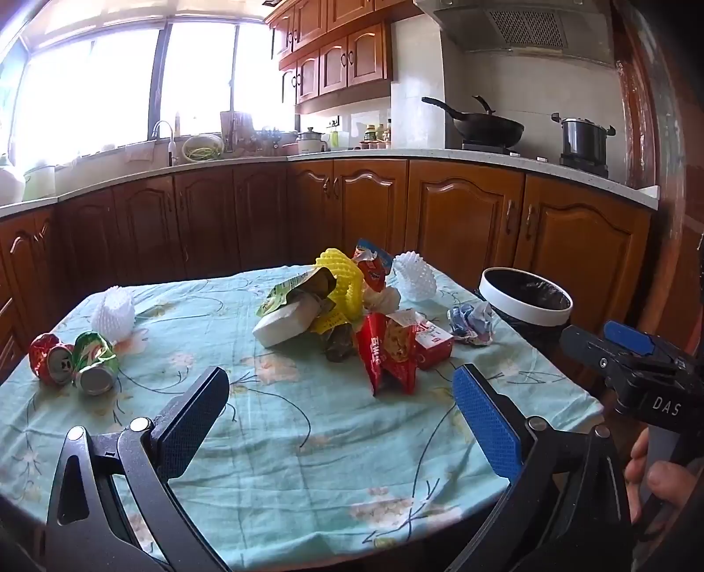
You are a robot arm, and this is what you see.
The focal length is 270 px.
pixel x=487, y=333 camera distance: 311 mm
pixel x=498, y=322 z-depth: 367 mm
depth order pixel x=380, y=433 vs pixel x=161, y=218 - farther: Pixel x=161, y=218
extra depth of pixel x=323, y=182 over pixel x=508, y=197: 645 mm
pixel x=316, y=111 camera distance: 1979 mm
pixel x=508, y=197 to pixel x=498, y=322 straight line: 541 mm
